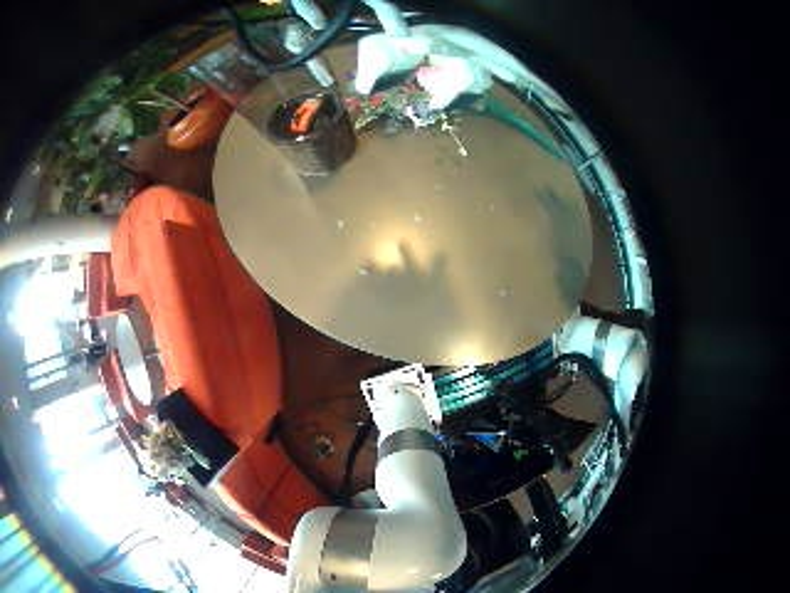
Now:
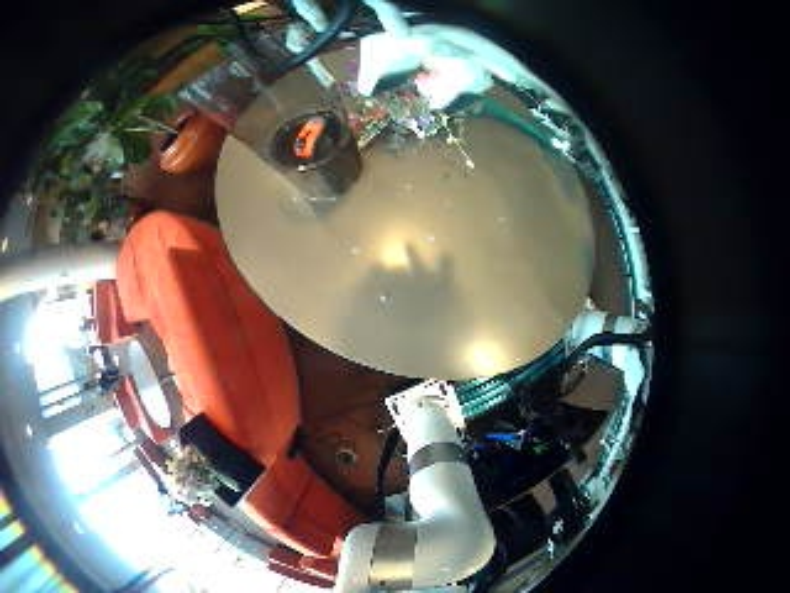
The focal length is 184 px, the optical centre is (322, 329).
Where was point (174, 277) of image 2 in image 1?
[165, 250]
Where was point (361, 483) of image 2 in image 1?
[336, 474]
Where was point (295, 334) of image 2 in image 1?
[281, 313]
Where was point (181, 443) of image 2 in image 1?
[158, 418]
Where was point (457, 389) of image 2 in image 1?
[436, 380]
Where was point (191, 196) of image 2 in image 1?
[192, 174]
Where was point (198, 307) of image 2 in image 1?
[186, 281]
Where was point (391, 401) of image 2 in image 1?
[366, 385]
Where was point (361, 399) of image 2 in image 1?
[344, 389]
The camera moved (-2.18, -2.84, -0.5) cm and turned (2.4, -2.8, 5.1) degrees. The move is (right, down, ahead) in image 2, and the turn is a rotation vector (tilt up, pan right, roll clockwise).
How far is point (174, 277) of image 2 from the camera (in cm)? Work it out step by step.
In image 1: (165, 250)
Lens distortion: too large to triangulate
Depth ≈ 59.7 cm
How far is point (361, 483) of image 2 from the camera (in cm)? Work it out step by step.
In image 1: (336, 474)
Lens distortion: too large to triangulate
Depth ≈ 115.4 cm
